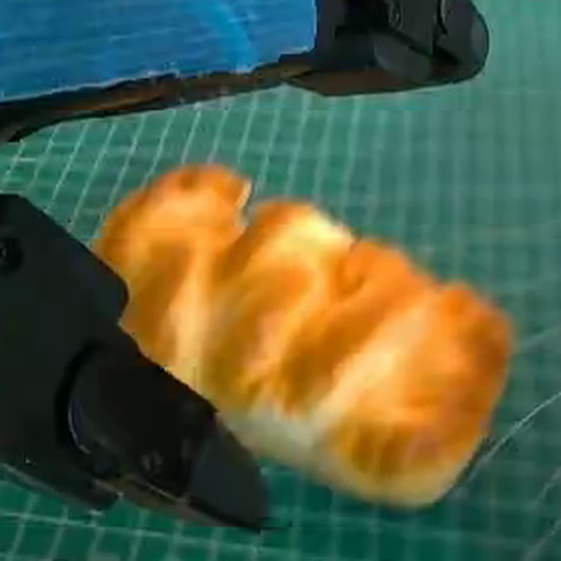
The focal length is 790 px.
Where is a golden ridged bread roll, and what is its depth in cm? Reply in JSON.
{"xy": [315, 335], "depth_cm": 18.8}
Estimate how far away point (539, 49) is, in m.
0.327
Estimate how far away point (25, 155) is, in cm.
27.7
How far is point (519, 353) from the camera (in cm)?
23.1
